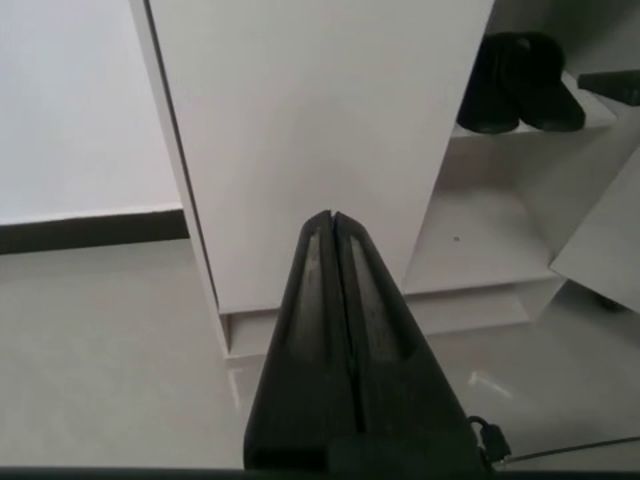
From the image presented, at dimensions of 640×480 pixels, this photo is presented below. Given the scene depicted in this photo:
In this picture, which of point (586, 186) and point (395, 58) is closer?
point (395, 58)

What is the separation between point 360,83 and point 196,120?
4.61 inches

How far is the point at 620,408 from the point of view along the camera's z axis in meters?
0.594

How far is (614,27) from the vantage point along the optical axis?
0.450 metres

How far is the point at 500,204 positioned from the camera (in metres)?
0.617

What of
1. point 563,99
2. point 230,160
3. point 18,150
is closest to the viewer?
point 230,160

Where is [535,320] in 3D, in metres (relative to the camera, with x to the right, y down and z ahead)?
(0.320, 0.120, 0.663)

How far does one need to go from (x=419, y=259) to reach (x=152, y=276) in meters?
0.393

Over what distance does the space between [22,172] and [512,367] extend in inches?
28.66

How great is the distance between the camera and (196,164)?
0.325m

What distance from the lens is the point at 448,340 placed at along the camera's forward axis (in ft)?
2.088

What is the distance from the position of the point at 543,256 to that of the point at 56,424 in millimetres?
653

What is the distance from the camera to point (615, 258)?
0.491 m

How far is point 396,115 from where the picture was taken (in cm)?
33.2

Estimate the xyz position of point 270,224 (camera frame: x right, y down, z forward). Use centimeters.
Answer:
(-4.6, -1.4, 39.0)

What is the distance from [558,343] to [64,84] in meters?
0.743

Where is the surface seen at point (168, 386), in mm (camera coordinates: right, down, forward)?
(-201, 193, 563)

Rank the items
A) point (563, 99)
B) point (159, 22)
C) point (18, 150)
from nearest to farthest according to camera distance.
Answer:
point (159, 22)
point (563, 99)
point (18, 150)

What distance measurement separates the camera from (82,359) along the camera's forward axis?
1.883ft

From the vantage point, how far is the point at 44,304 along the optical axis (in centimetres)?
61.5

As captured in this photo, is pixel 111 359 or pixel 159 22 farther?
pixel 111 359

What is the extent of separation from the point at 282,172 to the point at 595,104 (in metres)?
0.348

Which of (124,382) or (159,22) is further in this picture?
(124,382)
